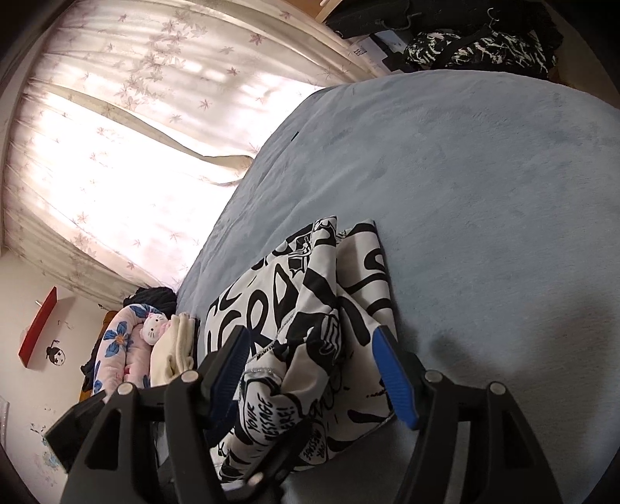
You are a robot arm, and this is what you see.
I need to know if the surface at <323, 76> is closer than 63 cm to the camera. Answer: no
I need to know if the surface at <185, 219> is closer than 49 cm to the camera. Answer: no
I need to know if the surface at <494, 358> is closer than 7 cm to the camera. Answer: no
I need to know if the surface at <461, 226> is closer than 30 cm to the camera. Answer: yes
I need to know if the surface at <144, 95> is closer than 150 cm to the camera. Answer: yes
